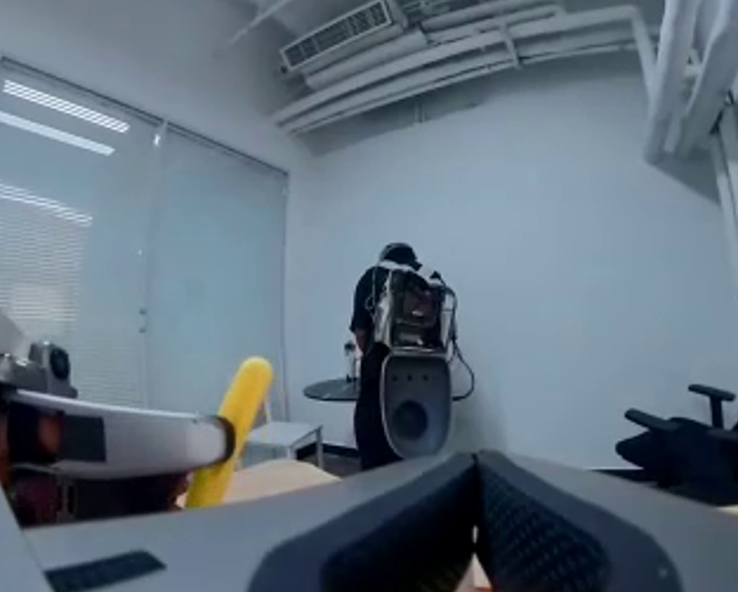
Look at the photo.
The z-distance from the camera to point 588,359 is 1.76 meters.
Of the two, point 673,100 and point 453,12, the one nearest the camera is point 673,100.
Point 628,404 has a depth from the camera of 1.60 meters.
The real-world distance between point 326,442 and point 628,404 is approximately 2.22 meters.
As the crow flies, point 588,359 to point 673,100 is 1.45 meters.
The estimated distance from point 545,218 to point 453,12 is 1.49 meters.
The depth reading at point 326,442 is 2.83 meters.
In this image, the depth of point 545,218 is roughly 1.95 meters.
